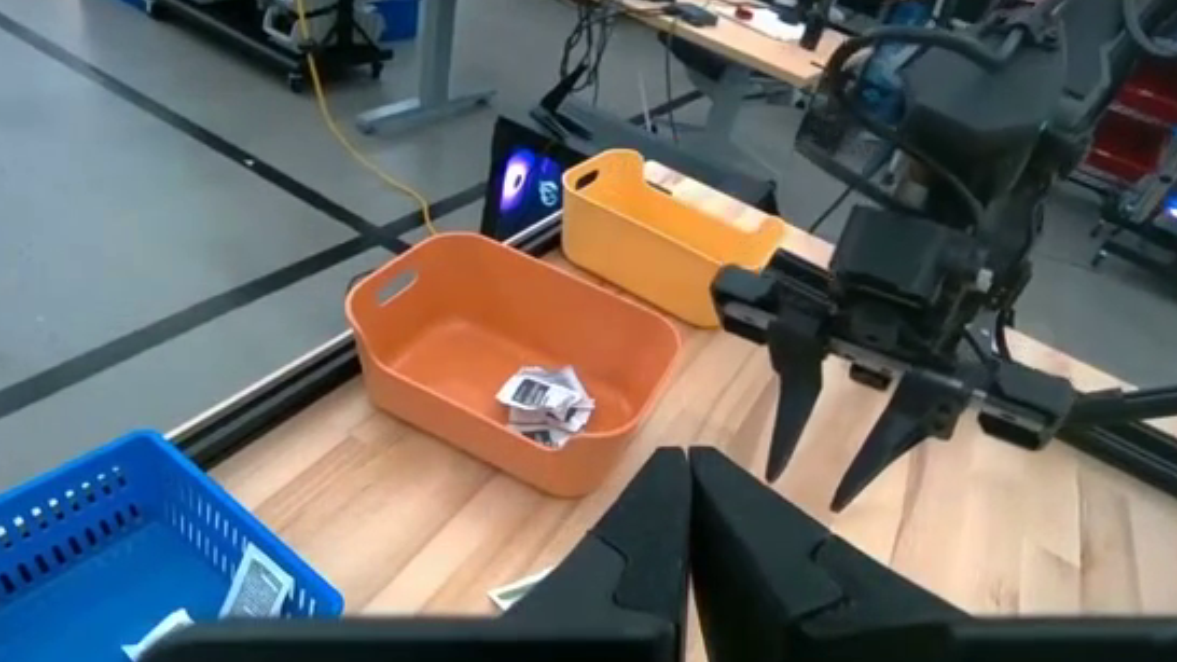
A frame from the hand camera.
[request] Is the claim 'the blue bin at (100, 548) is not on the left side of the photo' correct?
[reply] No
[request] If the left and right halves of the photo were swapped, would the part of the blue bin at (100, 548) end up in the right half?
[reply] Yes
